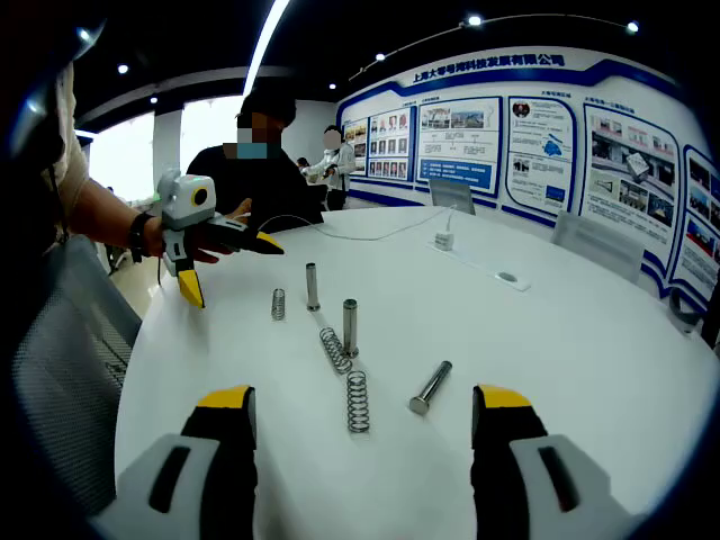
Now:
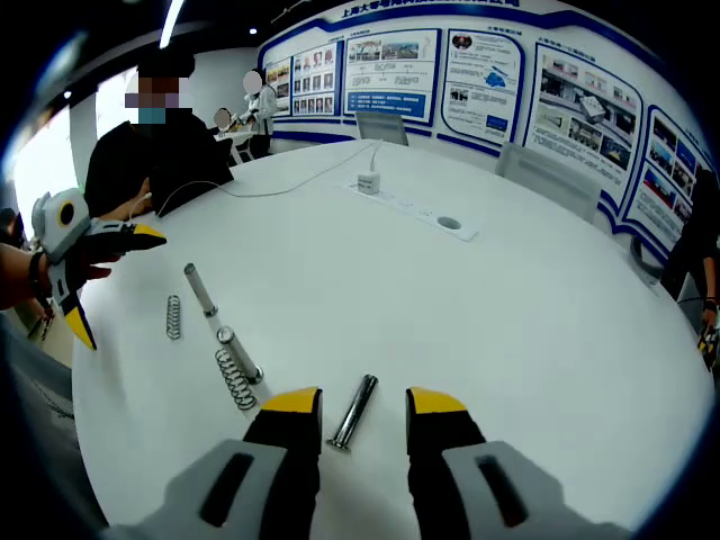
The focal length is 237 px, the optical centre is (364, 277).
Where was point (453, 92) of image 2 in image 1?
[516, 163]
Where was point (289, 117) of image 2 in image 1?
[365, 177]
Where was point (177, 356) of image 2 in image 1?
[281, 333]
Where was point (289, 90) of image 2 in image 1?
[366, 151]
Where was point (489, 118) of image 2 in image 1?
[549, 189]
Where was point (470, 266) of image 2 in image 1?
[523, 307]
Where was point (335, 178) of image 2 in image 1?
[415, 235]
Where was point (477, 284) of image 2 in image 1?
[527, 319]
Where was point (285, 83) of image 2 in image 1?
[362, 143]
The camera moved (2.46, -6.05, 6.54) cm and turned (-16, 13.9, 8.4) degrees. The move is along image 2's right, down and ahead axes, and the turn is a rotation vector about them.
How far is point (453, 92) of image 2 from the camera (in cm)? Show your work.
Match in image 1: (516, 163)
Lens distortion: too large to triangulate
Depth by eye ≈ 147.3 cm
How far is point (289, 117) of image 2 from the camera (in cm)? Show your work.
Match in image 1: (365, 177)
Lens distortion: too large to triangulate
Depth by eye ≈ 304.0 cm
